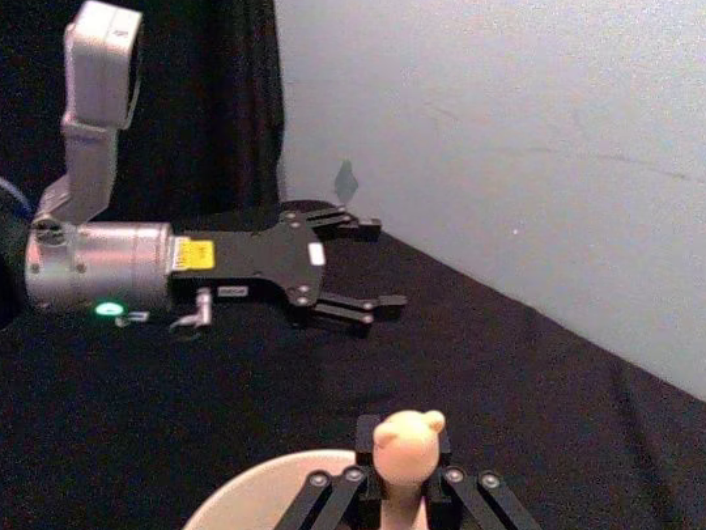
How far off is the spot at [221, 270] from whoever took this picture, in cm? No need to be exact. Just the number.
33
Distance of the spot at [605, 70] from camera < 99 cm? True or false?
true
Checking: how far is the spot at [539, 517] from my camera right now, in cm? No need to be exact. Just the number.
32
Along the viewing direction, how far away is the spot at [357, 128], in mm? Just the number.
770
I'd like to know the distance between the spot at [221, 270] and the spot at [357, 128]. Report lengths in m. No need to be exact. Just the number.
0.50
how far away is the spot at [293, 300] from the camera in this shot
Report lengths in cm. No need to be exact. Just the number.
32
